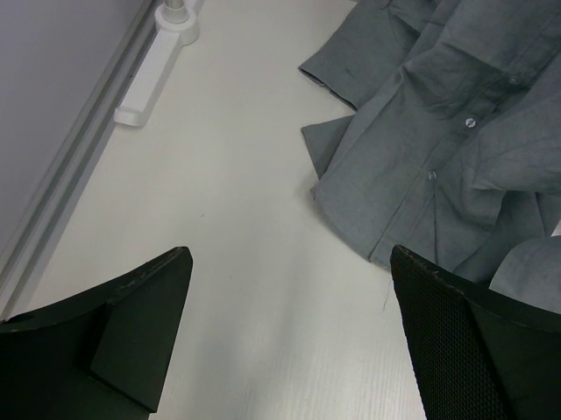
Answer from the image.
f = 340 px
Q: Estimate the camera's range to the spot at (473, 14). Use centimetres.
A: Its depth is about 35.1 centimetres.
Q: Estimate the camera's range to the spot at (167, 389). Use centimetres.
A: Its depth is about 31.7 centimetres.
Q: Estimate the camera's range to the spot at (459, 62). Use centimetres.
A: Its depth is about 39.1 centimetres.
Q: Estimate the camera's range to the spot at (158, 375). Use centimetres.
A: Its depth is about 11.5 centimetres.
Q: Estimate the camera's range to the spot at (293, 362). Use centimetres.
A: Its depth is about 34.2 centimetres.
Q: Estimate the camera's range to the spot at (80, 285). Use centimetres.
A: Its depth is about 34.2 centimetres.
